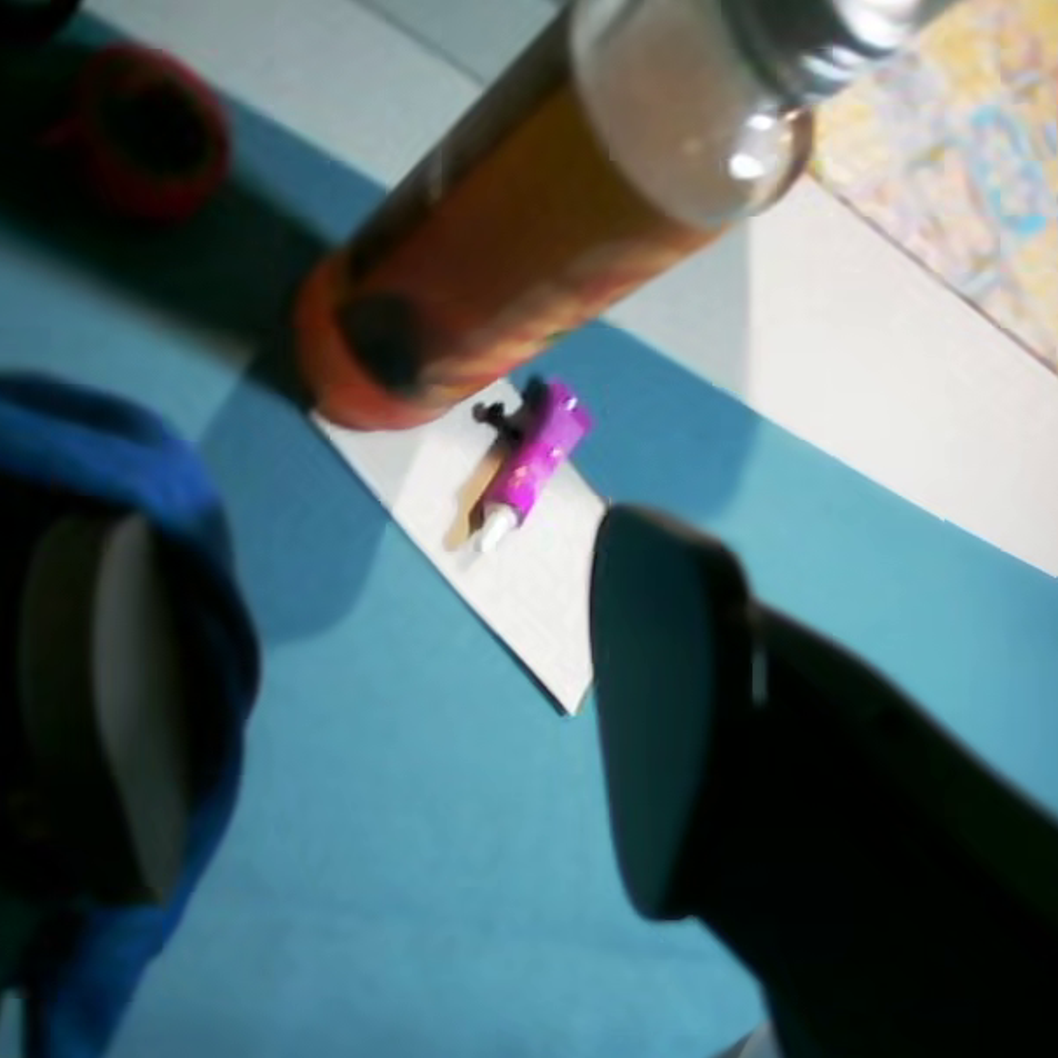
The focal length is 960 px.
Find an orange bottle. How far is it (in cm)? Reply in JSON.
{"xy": [526, 220], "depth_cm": 22.2}
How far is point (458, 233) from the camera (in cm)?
23.5
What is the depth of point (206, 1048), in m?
0.248
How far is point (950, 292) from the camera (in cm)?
57.3
